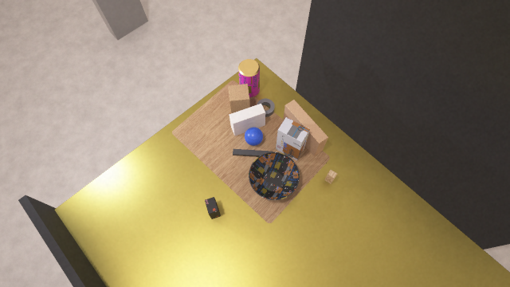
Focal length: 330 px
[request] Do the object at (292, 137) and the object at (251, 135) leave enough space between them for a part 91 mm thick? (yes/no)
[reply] No
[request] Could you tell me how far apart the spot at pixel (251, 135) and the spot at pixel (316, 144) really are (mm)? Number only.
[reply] 192
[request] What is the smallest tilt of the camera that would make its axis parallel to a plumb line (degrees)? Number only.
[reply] 25
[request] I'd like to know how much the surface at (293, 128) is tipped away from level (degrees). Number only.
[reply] 0
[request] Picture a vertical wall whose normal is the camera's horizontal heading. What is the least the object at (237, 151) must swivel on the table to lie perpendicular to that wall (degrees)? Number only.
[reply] 85
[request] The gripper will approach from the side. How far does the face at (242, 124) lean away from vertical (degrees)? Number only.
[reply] 1
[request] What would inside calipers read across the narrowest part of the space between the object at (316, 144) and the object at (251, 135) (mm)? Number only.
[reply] 88
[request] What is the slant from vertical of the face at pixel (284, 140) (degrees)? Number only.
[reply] 0
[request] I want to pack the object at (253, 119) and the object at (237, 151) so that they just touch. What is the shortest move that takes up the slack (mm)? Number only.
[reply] 48
